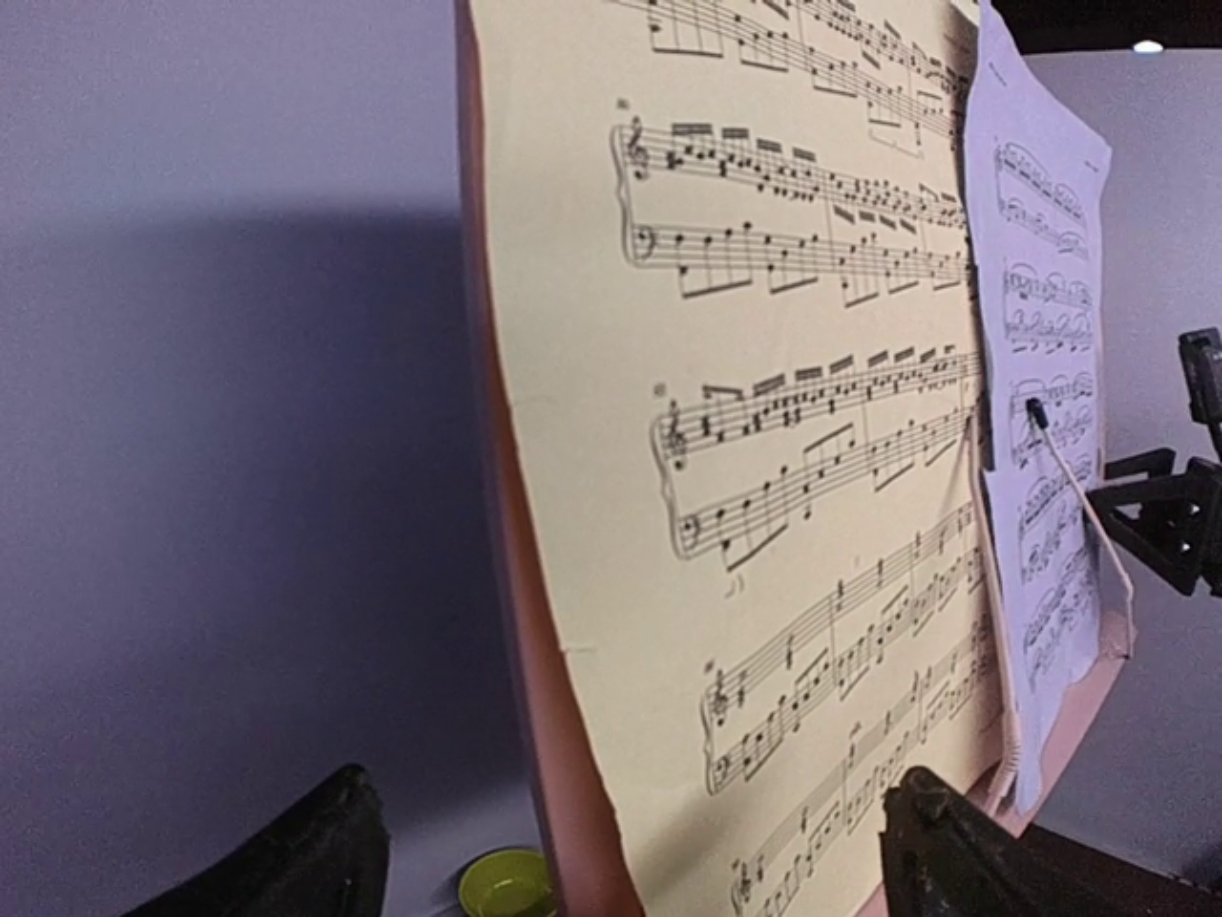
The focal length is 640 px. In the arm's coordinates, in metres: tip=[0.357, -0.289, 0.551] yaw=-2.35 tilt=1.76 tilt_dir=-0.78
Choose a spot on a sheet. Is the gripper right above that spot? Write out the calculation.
Sheet: at (1037, 163)
Going straight down, the gripper lands at: (633, 810)
Error right in the image ≈ 0.176 m
Error up in the image ≈ 0.163 m
Image right, in the arm's axes = (cos(yaw), sin(yaw)) = (cos(-2.35), sin(-2.35)) = (-0.703, -0.711)
Image up, in the arm's axes = (-sin(yaw), cos(yaw)) = (0.711, -0.703)
Move = error right × image right + error up × image up = 0.176 × (-0.703, -0.711) + 0.163 × (0.711, -0.703) = (-0.008, -0.240) m
Target = tip + move = (0.357, -0.289) + (-0.008, -0.240) = (0.349, -0.529) m
Distance to move = √((-0.008)² + (-0.240)²) = 0.240 m
Lined up (within 0.02 m)? 0.240 ≥ 0.02, so no
